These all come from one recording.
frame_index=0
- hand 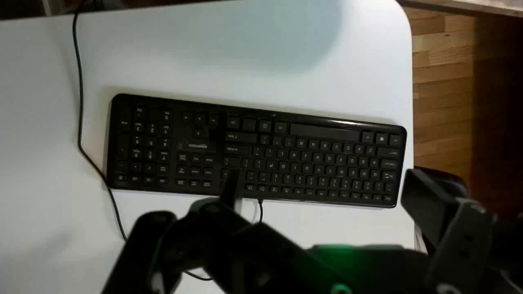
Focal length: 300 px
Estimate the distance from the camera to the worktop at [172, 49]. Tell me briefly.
Roughly 42.7 centimeters.
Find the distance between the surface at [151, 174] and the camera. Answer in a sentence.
It's about 43.8 centimeters away.
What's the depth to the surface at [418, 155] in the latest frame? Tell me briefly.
144.0 centimeters, roughly.
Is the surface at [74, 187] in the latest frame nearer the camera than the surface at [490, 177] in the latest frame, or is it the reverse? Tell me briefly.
Looks like the surface at [74, 187] in the latest frame.
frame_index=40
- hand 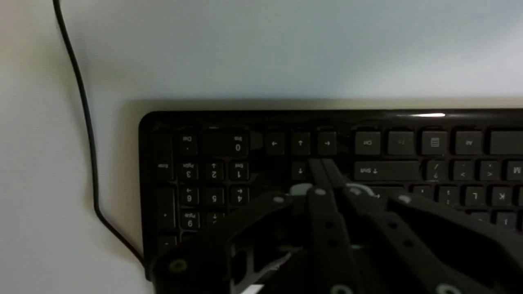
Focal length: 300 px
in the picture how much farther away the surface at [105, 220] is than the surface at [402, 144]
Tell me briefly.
3.7 centimeters behind.
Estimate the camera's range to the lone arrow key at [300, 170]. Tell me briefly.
Estimated at 22.2 centimeters.
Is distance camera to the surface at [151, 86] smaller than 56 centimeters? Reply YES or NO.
YES
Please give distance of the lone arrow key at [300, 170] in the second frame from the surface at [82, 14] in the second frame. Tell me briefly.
20.0 centimeters or so.
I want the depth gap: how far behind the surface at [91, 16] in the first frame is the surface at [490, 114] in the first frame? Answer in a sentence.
Depth difference is 103.3 centimeters.
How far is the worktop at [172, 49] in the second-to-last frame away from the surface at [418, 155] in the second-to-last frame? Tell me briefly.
About 135.0 centimeters apart.
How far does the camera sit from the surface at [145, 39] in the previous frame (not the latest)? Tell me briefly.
42.1 centimeters, roughly.
